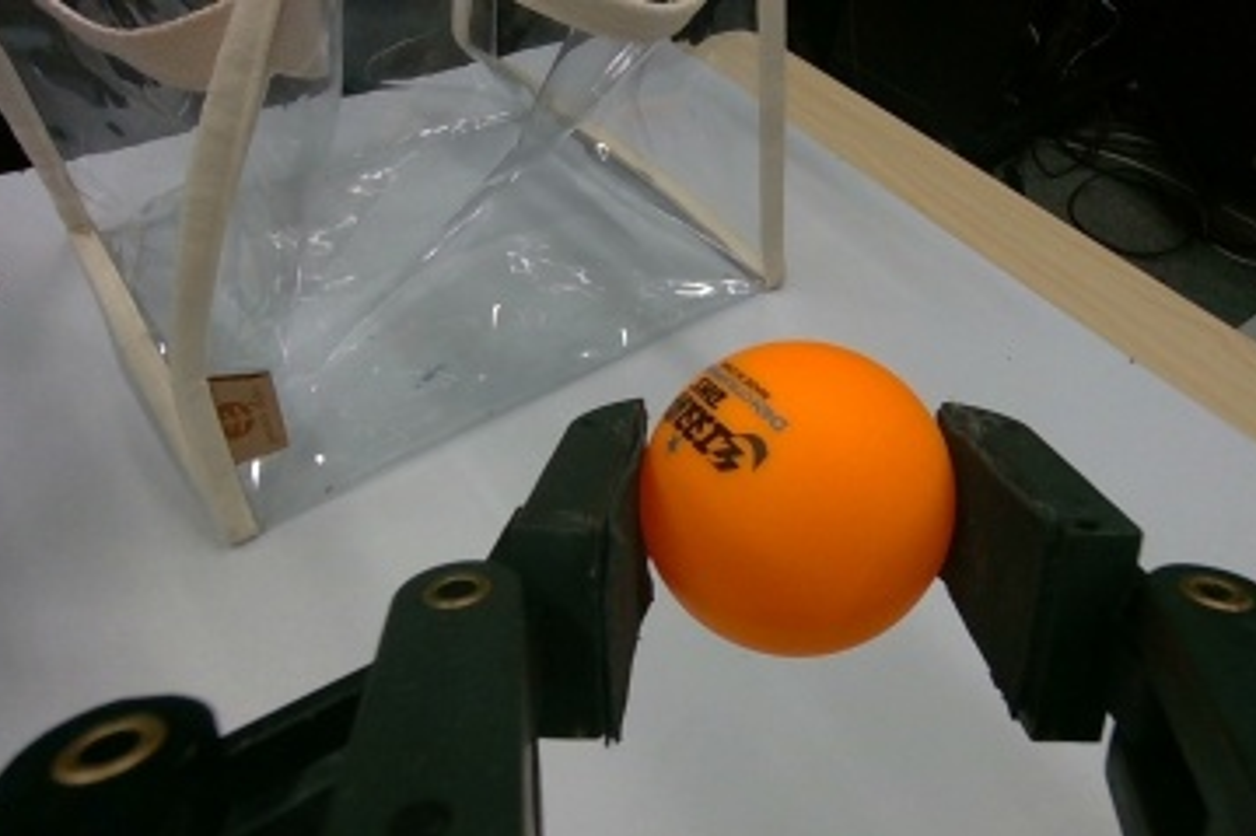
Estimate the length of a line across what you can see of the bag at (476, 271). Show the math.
Real span ≈ 30.8 cm
Edges: (85, 271), (781, 271)
Span in pixels = 781 − 85 = 696 px
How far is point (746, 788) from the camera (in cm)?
22.1
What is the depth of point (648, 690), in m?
0.237
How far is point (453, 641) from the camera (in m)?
0.060
